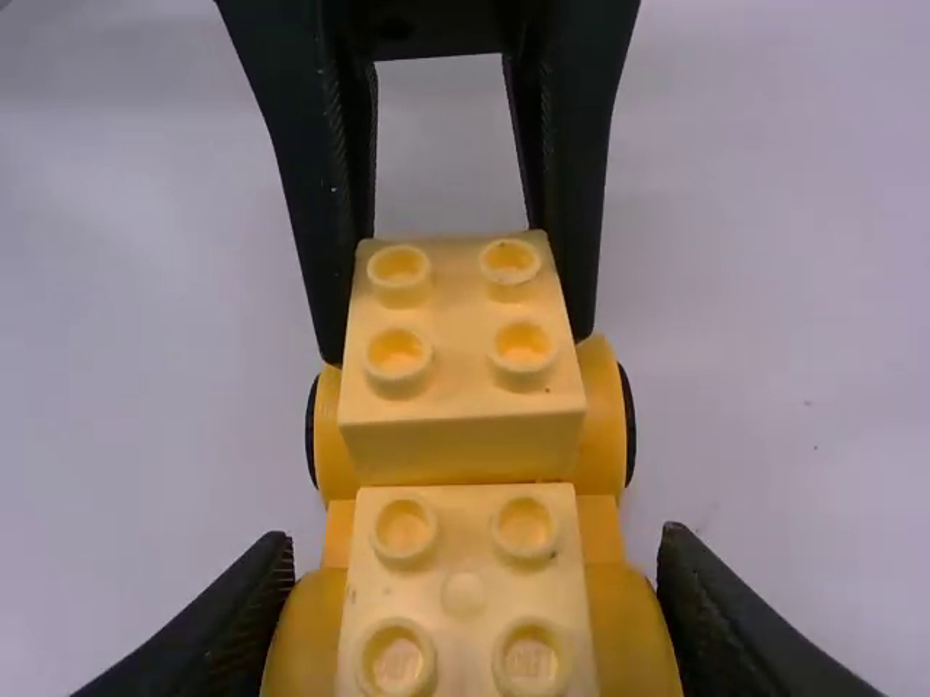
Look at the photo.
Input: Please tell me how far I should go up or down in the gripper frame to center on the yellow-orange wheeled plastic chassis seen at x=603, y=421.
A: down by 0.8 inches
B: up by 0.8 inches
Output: B
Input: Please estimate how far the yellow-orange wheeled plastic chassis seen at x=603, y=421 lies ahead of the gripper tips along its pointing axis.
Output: 0.5 inches
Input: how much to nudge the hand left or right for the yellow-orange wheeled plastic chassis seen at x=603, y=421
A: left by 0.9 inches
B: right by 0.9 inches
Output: B
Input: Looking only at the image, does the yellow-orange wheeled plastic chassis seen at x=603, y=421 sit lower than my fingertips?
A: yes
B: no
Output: B
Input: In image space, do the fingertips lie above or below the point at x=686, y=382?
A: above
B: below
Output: B
